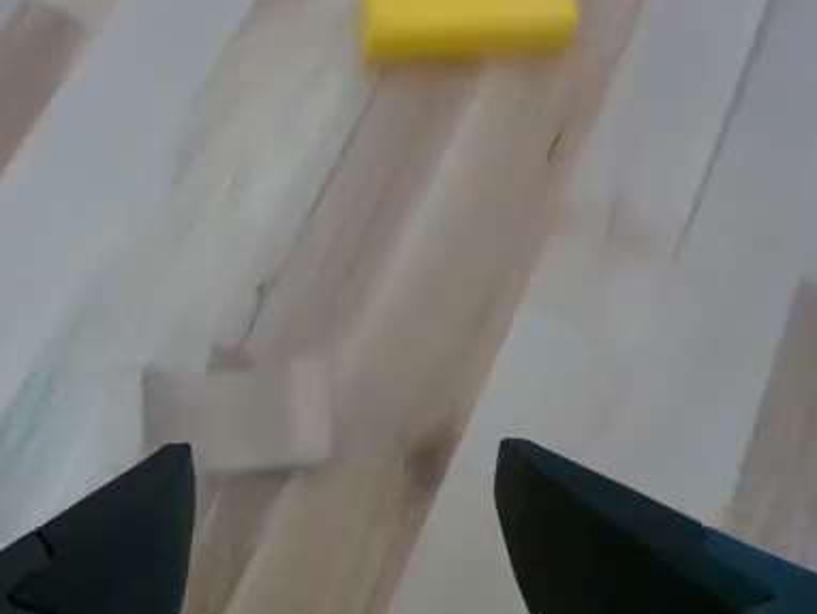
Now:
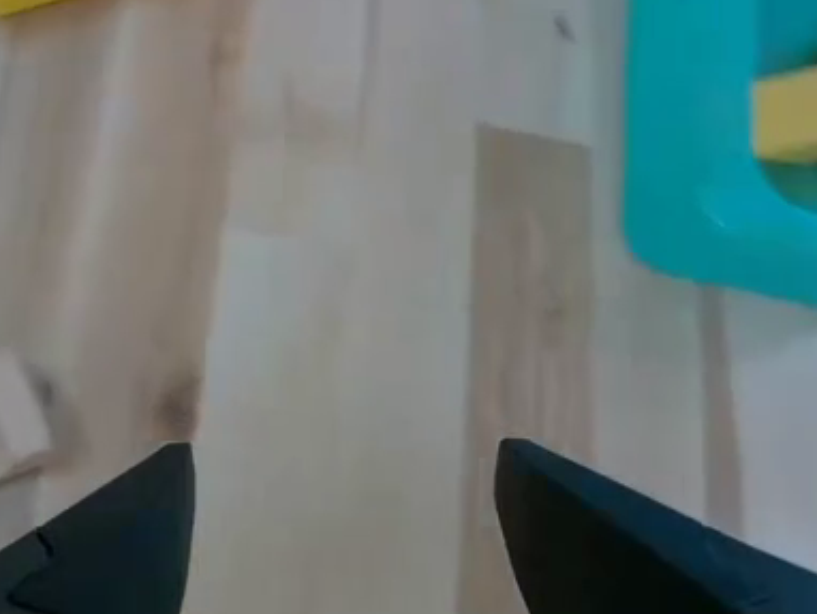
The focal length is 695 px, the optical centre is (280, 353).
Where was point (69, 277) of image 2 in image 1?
[368, 307]
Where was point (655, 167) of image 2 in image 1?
out of view
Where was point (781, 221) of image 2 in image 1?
out of view
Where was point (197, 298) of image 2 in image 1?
[478, 363]
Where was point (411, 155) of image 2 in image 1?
[722, 288]
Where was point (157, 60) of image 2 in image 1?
[499, 135]
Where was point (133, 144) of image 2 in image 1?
[457, 204]
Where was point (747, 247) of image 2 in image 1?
out of view
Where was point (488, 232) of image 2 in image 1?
[784, 387]
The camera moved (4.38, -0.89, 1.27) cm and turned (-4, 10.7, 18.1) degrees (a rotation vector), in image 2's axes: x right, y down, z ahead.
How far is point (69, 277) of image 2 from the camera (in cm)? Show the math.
In image 1: (368, 307)
Lens distortion: small
With the camera's turn undone = (368, 307) rotated by (4, -10.7, -18.1) degrees = (214, 254)
Disparity in x = 214 - 69 = 145 px
Pixels from centre = 214 - 280 = -66 px
Depth = (focal length * move right - pixels from centre * move ahead) / disparity = (695 * 4.38 - (-66) * 1.27) / 145 = (3044.1 - (-83.82)) / 145 = 3127.92 / 145 = 21.6 cm
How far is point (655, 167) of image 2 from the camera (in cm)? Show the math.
In image 1: out of view, so can't triangulate
Estimated depth ≈ 23.8 cm
